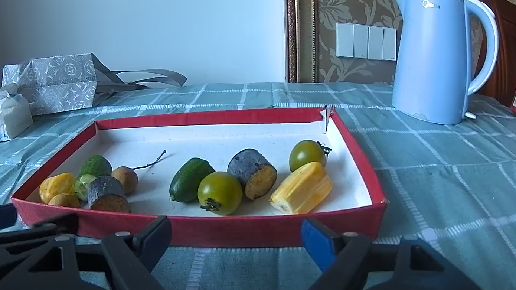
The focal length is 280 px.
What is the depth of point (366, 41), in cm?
61.9
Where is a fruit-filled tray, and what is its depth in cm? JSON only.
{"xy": [346, 172], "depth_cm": 25.4}
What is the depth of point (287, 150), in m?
0.31
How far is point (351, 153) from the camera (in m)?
0.25
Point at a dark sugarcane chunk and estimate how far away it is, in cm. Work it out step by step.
Pixel: (255, 173)
Edges: (241, 183), (266, 159)
Size in pixels = √((266 - 241)² + (183 - 159)²) = 35 px
True size ≈ 2.9 cm
Depth = focal length × true size / size in pixels = 280 × 2.9 / 35 = 23.2 cm
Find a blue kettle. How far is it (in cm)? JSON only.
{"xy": [433, 87], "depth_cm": 36.8}
